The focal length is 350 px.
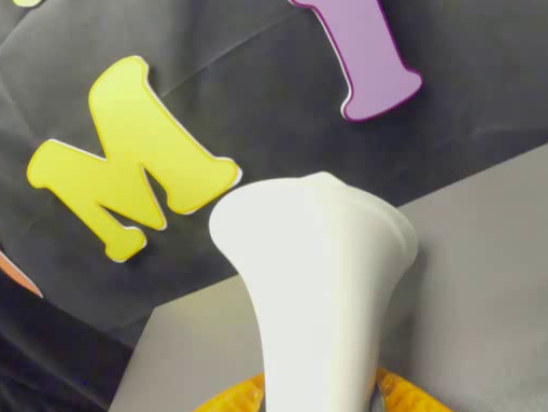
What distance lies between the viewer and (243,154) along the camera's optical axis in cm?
61.5

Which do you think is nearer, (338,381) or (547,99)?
(338,381)

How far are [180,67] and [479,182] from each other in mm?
503

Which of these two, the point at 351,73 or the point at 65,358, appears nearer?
the point at 65,358

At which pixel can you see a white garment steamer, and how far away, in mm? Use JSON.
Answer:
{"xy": [313, 316], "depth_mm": 112}

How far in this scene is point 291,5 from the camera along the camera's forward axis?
46.5 centimetres

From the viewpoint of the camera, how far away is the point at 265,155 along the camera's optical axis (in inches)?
24.24

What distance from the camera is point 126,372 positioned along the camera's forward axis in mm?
332

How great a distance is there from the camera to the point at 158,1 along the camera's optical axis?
0.460 meters

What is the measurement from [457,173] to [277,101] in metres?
0.373

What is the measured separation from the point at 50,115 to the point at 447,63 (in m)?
0.760

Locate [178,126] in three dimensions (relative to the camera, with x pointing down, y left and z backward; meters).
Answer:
(-0.162, 0.173, -0.588)

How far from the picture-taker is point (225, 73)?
535mm

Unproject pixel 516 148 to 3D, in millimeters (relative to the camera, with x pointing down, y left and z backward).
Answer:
(-141, -459, -543)

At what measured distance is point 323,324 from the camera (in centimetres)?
11.0

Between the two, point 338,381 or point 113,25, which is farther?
point 113,25

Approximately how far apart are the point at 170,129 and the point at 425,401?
1.965ft

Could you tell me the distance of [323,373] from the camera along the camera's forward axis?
0.099 m
